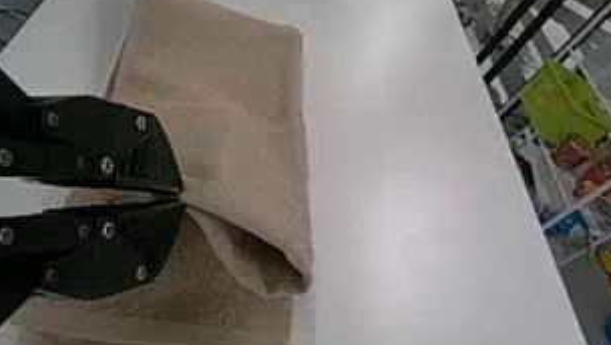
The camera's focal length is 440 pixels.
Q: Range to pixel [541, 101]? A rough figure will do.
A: 180 centimetres
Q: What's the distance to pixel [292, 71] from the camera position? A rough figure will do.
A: 47 centimetres
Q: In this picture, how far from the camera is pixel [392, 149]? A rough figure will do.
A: 51 centimetres
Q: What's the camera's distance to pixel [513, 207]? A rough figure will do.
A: 54 centimetres
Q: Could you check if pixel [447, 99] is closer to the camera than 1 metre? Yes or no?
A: yes
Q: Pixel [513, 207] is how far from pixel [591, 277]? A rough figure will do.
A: 184 centimetres
